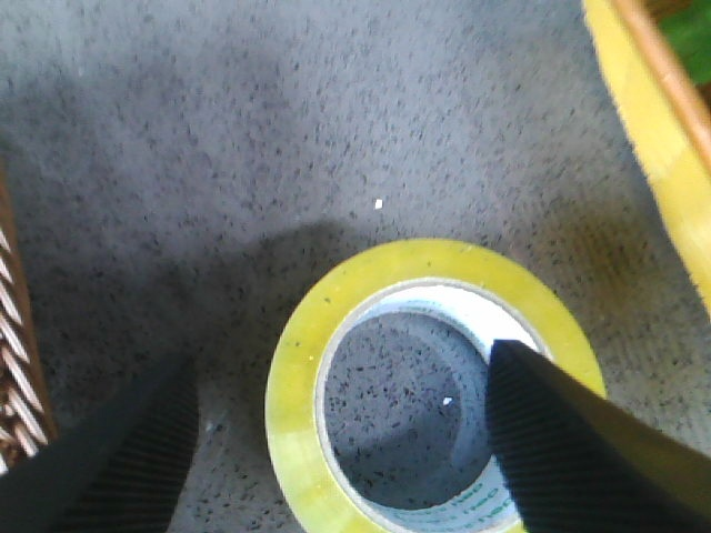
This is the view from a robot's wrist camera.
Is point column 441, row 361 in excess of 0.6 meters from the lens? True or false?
False.

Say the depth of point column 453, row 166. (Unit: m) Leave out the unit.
0.251

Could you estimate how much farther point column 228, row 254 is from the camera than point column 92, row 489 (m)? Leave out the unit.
0.162

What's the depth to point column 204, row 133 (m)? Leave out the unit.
0.247

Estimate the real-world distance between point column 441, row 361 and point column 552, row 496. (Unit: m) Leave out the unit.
0.141

